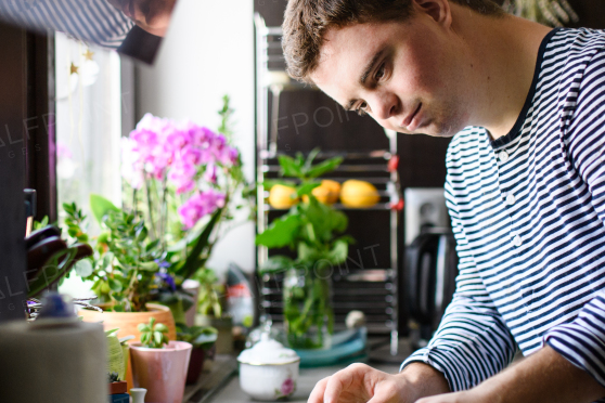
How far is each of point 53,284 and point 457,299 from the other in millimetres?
622

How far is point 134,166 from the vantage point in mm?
2013

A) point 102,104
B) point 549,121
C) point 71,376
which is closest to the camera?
point 71,376

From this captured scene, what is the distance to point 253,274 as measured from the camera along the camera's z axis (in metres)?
2.94

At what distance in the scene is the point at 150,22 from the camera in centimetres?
126

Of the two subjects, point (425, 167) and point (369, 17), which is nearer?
point (369, 17)

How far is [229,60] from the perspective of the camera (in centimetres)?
324

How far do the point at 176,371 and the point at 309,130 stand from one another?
1667 millimetres

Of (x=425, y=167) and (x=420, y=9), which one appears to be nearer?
(x=420, y=9)

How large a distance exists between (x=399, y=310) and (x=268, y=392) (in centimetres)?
128

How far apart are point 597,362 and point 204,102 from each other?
2443mm

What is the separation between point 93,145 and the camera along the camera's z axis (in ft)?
9.15

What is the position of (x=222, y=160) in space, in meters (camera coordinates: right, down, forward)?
(-0.18, -0.09, 2.02)

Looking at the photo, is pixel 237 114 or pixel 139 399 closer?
pixel 139 399

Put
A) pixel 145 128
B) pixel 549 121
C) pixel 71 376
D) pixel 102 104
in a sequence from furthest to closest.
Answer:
pixel 102 104, pixel 145 128, pixel 549 121, pixel 71 376

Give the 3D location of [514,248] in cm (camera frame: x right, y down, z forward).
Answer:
(29, 6, 127)

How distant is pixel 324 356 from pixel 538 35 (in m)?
0.96

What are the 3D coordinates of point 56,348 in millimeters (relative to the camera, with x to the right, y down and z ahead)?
(-201, 120, 718)

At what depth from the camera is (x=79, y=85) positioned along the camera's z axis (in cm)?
257

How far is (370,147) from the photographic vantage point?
9.98ft

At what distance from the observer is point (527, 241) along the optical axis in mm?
1233

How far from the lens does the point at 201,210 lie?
2015 mm

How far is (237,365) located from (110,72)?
1420mm
